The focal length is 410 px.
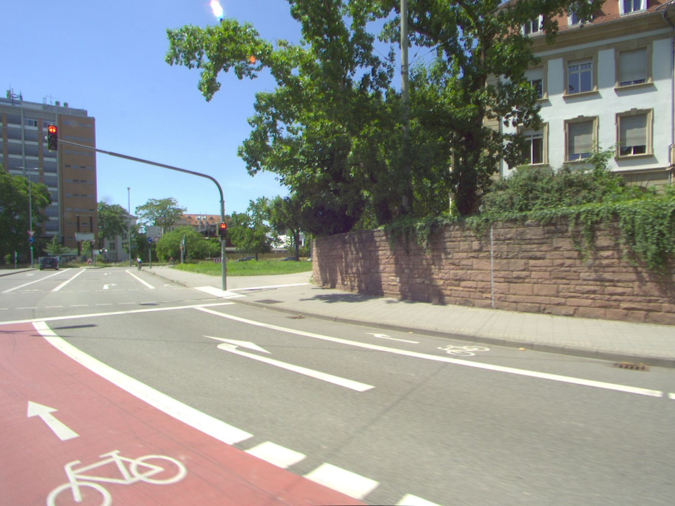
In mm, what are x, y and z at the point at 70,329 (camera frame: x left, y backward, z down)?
(5927, -9547, 1645)

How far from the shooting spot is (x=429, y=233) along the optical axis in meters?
12.4

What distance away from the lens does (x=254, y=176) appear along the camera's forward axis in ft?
49.4

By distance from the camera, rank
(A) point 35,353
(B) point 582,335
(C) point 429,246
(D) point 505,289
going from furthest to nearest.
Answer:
(C) point 429,246 → (D) point 505,289 → (B) point 582,335 → (A) point 35,353

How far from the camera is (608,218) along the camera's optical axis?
8.65 metres

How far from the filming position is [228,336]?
850 cm

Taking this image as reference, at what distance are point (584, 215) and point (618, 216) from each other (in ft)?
2.14

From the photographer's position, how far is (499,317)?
9718 millimetres

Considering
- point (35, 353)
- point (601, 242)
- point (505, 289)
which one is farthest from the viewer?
point (505, 289)

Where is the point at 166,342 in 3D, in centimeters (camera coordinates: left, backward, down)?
(325, -807, 163)

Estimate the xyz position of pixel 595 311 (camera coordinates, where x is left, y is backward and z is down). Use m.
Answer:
(-5.78, -8.97, 1.26)

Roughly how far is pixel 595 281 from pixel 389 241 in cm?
677

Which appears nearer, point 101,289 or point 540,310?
point 540,310

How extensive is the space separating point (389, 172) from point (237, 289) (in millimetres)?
9629

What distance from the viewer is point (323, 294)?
16318 mm

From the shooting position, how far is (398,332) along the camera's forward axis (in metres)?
9.13

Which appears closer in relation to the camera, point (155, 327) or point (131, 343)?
point (131, 343)

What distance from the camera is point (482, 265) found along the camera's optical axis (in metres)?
11.1

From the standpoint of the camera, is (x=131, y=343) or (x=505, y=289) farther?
(x=505, y=289)

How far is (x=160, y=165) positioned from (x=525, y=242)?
48.5 ft

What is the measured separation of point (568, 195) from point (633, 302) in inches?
112

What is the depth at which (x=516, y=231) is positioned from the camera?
34.0 feet

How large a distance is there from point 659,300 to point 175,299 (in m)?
15.5
